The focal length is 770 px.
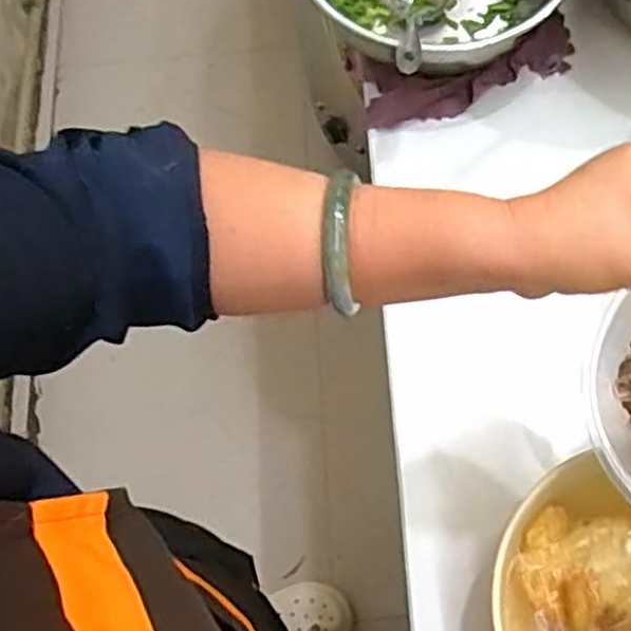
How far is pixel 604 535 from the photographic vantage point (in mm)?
514

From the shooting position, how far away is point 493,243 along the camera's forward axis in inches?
13.85

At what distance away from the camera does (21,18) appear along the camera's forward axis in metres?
1.729

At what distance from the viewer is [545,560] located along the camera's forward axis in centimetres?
51.2

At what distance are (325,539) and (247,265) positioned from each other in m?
1.095

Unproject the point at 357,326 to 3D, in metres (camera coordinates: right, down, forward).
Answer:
(0.085, 0.021, 1.433)

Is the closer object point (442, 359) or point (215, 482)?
point (442, 359)

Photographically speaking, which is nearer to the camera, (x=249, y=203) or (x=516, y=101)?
(x=249, y=203)

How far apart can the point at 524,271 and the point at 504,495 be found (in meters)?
0.271

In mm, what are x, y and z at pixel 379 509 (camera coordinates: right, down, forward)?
(122, 353, 1382)

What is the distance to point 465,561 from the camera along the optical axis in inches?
22.34

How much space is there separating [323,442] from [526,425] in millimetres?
897

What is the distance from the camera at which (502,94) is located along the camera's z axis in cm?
72.2

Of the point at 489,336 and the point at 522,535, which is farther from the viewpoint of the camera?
the point at 489,336

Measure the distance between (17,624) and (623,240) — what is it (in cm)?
27.9

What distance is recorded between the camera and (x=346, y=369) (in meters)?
1.445

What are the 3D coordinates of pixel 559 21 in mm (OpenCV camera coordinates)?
(239, -285, 729)

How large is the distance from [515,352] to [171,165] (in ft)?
1.050

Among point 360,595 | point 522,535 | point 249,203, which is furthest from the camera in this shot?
point 360,595

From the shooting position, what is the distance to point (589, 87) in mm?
730

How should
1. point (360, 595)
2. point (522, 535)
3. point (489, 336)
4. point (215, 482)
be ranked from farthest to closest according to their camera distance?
point (215, 482), point (360, 595), point (489, 336), point (522, 535)

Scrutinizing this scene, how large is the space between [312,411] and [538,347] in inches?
35.96

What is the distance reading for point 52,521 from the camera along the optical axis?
26.6 cm
